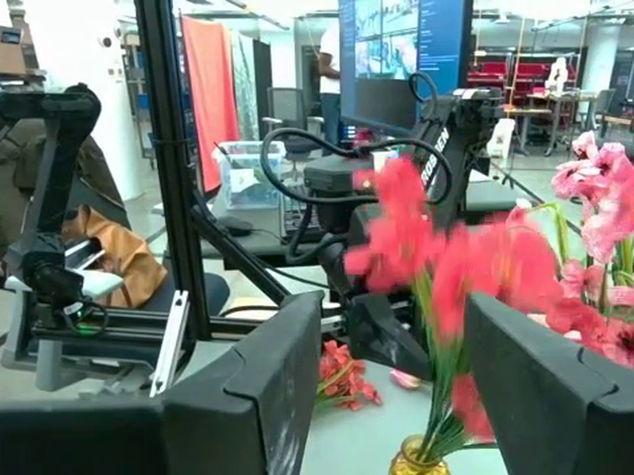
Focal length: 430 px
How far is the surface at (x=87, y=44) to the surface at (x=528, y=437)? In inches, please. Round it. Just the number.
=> 175
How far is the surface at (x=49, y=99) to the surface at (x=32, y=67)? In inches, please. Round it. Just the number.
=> 152
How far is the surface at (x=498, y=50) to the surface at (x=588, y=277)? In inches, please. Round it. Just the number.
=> 201
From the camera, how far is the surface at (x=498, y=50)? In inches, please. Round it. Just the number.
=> 179
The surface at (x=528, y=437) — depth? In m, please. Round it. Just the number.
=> 0.07
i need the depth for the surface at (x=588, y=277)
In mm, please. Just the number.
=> 280
